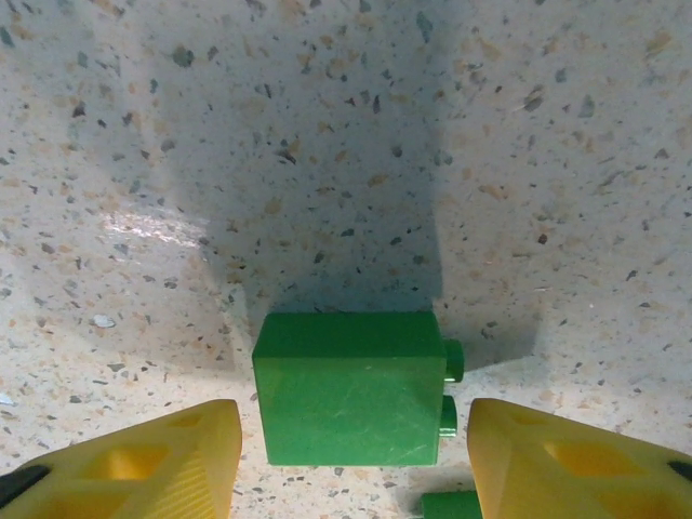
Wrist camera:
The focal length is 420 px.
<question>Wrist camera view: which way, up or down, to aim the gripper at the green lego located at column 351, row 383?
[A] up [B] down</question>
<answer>[A] up</answer>
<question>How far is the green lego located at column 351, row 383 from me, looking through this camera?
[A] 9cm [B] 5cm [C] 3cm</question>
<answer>[A] 9cm</answer>
